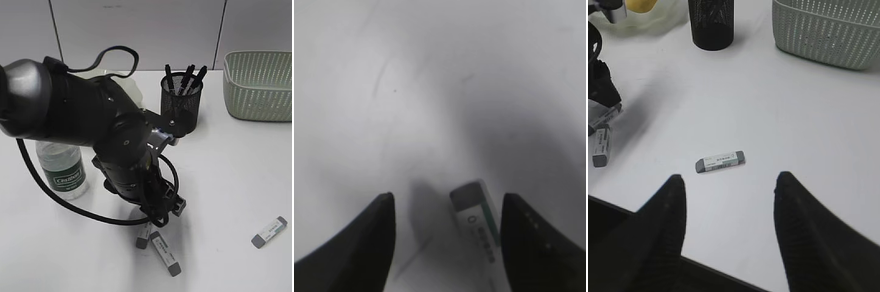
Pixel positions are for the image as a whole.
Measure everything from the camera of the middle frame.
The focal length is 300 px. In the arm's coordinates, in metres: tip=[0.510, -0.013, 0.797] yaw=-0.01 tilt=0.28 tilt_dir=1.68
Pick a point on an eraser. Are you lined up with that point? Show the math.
Eraser: pixel (476, 219)
Spot straight below the gripper: (448, 205)
Gap right in the picture ≈ 0.013 m
Gap up in the picture ≈ -0.006 m
Picture right, in the arm's axes = (cos(yaw), sin(yaw)) = (cos(-0.01), sin(-0.01)) = (1.000, -0.010)
Picture up, in the arm's axes = (-sin(yaw), cos(yaw)) = (0.010, 1.000)
Move = gap right × picture right + gap up × picture up = 0.013 × (1.000, -0.010) + (-0.006) × (0.010, 1.000) = (0.013, -0.006) m
New position = tip + move = (0.510, -0.013) + (0.013, -0.006) = (0.523, -0.019) m
Distance to move = √(0.013² + (-0.006)²) = 0.014 m
Lined up (within 0.02 m)? 0.014 < 0.02, so yes
